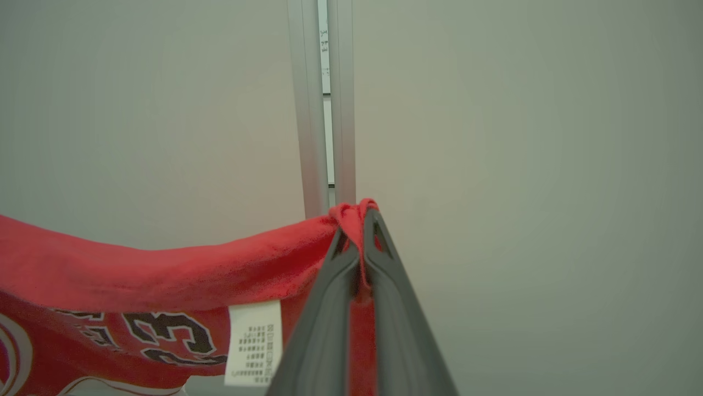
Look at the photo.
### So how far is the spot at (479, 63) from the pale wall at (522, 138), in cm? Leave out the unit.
11.8

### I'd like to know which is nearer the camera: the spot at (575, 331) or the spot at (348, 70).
spot at (348, 70)

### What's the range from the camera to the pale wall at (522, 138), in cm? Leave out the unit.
37.3

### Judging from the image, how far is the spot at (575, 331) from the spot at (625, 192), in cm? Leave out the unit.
22.7

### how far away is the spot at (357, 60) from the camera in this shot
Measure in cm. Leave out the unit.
36.1

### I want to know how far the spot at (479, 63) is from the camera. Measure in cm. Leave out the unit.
35.3

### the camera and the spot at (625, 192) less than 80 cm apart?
Yes.

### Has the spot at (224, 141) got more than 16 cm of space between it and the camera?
Yes.

